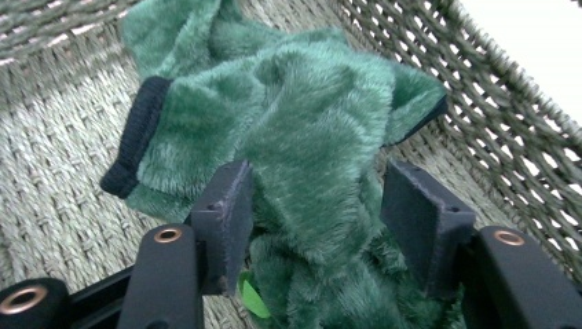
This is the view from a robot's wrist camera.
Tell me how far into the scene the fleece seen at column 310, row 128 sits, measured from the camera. 131 mm.
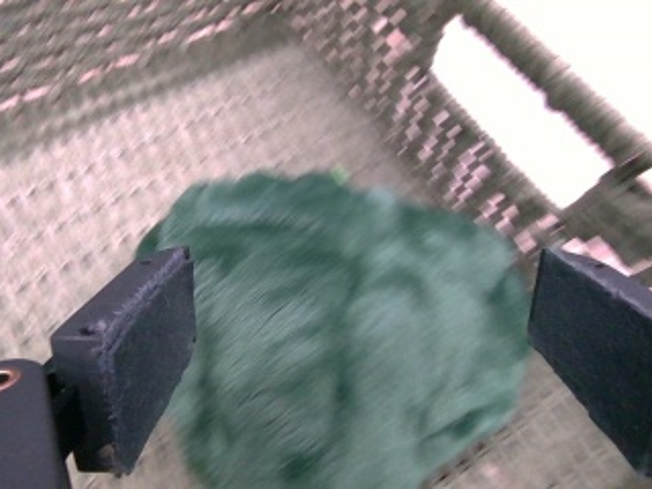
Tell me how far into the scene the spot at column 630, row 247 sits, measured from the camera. 144 mm.
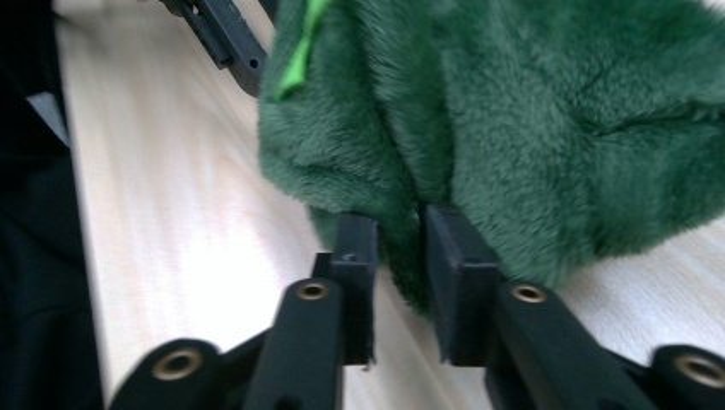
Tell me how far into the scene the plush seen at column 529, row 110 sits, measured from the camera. 101 mm.
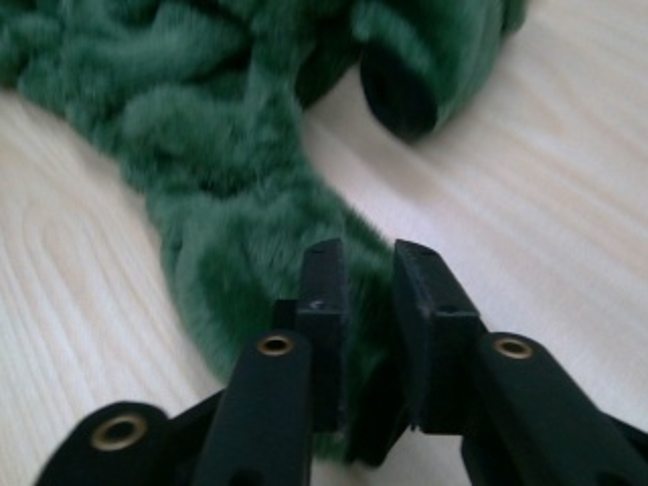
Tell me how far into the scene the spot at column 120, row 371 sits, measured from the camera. 135 mm.
